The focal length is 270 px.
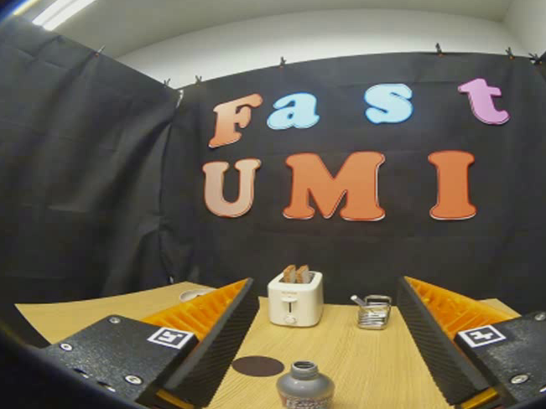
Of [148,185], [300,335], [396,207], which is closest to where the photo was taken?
[300,335]

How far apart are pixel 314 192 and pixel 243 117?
0.546m

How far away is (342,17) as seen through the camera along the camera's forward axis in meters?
1.363

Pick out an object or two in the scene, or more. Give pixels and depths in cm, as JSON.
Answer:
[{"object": "wooden table", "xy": [364, 368], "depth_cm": 46.5}, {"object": "small metal rack", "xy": [372, 311], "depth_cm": 70.3}, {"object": "white toaster", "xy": [295, 297], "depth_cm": 72.5}]

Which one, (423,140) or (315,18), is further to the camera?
(315,18)

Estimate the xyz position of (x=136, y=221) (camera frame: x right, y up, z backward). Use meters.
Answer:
(-0.642, -0.099, -1.171)

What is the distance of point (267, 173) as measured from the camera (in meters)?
1.156

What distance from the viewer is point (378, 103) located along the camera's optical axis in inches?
38.56

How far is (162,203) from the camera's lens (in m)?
1.292

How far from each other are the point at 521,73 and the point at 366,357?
1.406 meters

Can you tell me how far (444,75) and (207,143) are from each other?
1165 millimetres

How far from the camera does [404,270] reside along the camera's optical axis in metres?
0.889

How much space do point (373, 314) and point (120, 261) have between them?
3.367 ft

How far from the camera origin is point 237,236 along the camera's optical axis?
3.928 feet

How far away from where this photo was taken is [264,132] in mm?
1185

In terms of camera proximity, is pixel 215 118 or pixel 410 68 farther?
pixel 215 118

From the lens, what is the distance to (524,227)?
2.317 ft

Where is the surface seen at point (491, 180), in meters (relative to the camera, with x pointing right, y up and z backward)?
(0.797, 0.090, -0.778)
